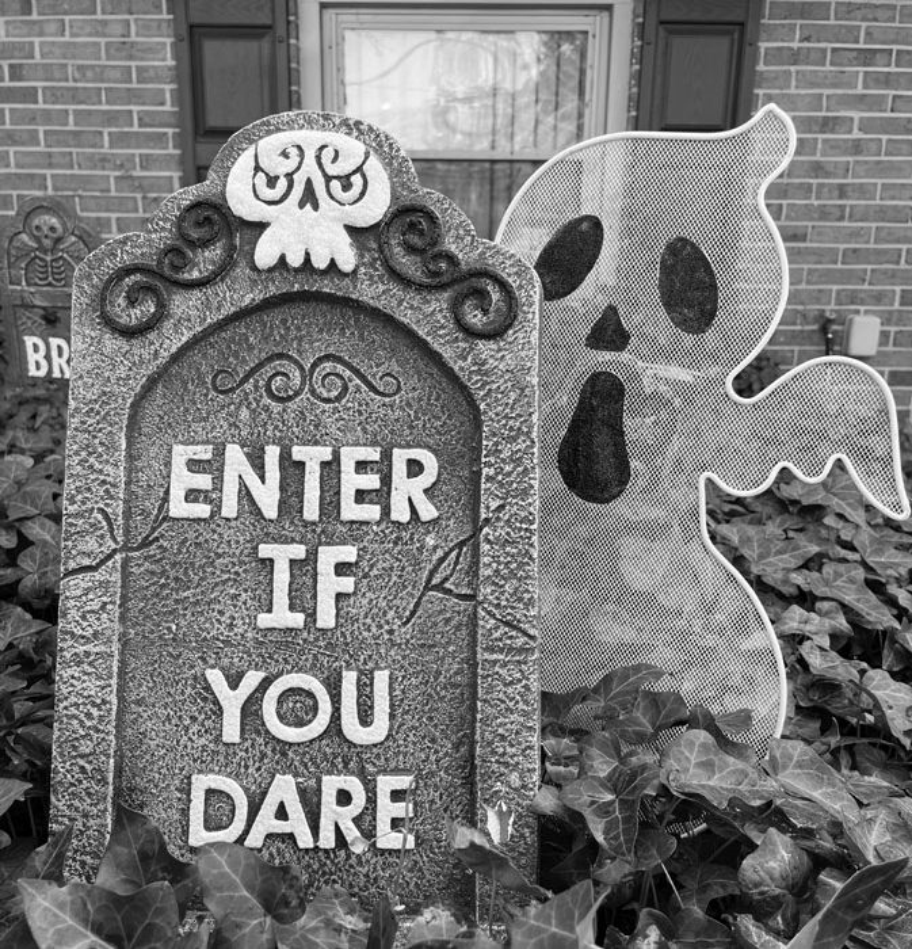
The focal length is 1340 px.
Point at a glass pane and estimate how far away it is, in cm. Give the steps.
Location: (469, 87)
Endpoints: (342, 79), (583, 95)
Apparent size = √((583 − 342)² + (95 − 79)²) = 242 px
Real size ≈ 78.3 cm
Depth = focal length × real size ÷ apparent size = 1340 × 78.3 ÷ 242 = 433.6 cm
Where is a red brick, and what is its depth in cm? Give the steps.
Location: (69, 50)
Endpoints: (38, 49), (100, 50)
Apparent size = √((100 − 38)² + (50 − 49)²) = 62 px
Real size ≈ 18.8 cm
Depth = focal length × real size ÷ apparent size = 1340 × 18.8 ÷ 62 = 406.3 cm
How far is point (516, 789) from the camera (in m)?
2.059
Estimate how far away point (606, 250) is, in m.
2.344
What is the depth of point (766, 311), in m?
2.273
